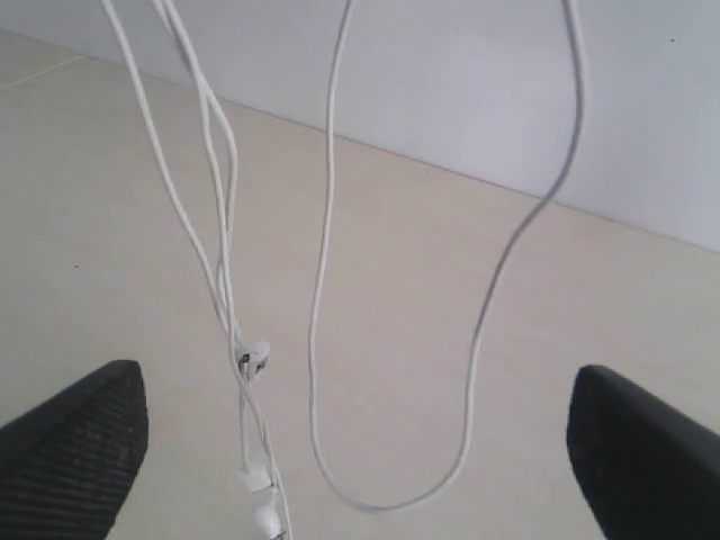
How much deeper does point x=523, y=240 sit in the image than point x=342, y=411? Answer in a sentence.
Taking point x=342, y=411 as the reference, point x=523, y=240 is farther away by 0.123 m.
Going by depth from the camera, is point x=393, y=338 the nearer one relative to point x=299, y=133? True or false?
True
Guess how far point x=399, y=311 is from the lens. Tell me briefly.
Judging by eye, point x=399, y=311 is 0.432 m from the camera.
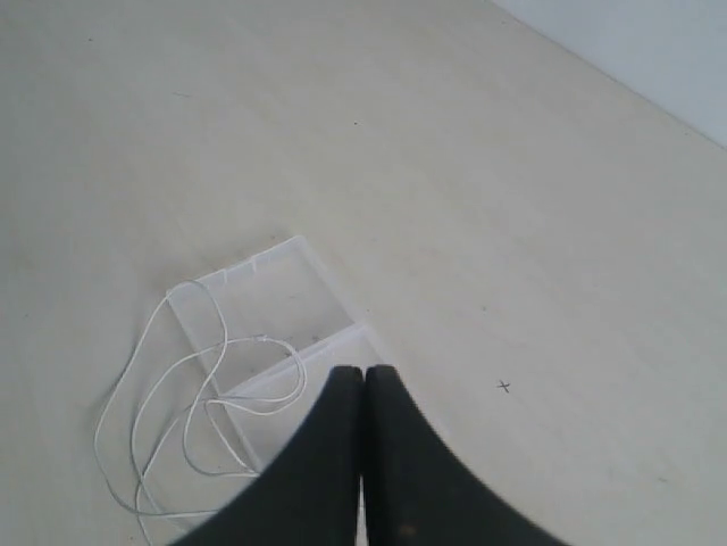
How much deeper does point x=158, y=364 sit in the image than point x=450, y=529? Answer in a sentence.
Taking point x=450, y=529 as the reference, point x=158, y=364 is farther away by 0.315 m.
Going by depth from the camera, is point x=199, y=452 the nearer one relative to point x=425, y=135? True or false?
True
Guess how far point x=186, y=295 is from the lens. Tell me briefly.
Judging by eye, point x=186, y=295 is 0.415 m from the camera.
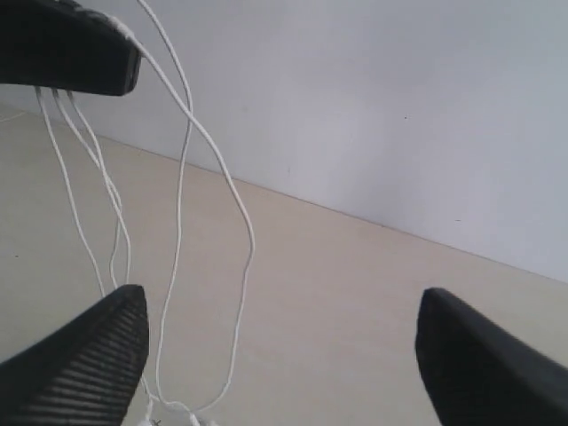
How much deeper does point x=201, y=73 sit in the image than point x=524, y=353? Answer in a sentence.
Taking point x=524, y=353 as the reference, point x=201, y=73 is farther away by 0.569 m.
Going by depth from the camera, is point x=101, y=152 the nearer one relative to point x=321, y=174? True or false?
False
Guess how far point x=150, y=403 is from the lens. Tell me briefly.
Judging by eye, point x=150, y=403 is 0.384 m from the camera.
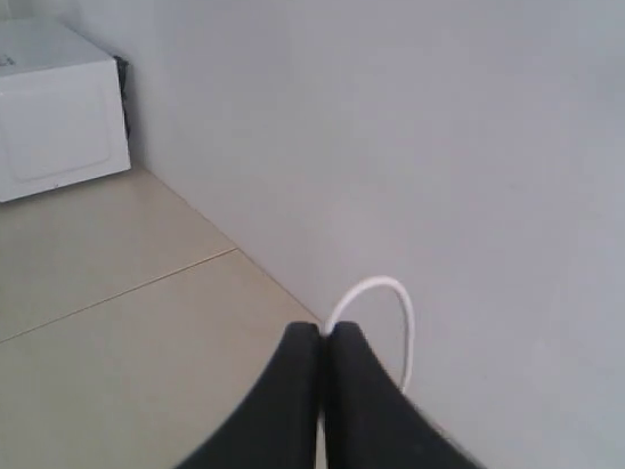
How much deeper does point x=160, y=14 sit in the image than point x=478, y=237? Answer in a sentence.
Taking point x=478, y=237 as the reference, point x=160, y=14 is farther away by 0.412 m.
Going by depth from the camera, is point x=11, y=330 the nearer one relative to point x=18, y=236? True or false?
True
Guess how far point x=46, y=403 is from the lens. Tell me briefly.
Judging by eye, point x=46, y=403 is 0.752 m from the camera.
